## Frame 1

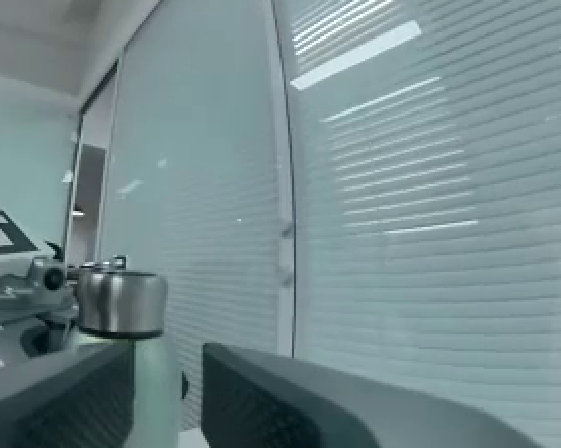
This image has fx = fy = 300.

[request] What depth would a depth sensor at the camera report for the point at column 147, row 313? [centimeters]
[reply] 14.0 centimetres
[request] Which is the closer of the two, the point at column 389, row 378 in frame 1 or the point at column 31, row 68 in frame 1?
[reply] The point at column 389, row 378 in frame 1
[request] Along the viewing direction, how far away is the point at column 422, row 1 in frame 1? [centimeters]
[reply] 51.8 centimetres
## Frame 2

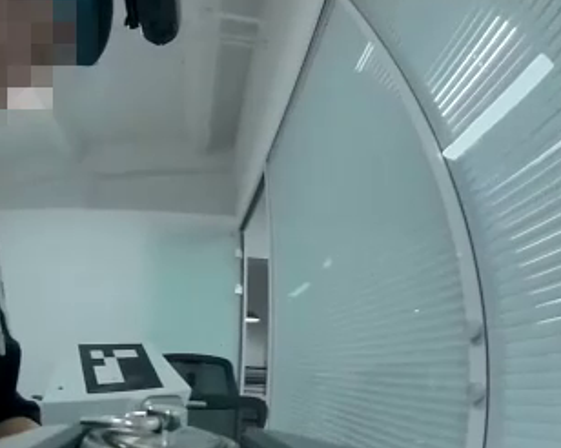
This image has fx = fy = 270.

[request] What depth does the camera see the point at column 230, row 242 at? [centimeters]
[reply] 263.4 centimetres
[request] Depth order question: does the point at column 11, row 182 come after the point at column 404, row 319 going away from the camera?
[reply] Yep
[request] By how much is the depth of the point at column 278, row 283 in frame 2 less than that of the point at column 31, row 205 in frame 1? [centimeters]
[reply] 28.4 centimetres
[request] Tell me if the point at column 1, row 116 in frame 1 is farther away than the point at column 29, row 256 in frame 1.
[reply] Yep
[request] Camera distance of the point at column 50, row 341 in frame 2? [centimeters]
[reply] 166.6 centimetres
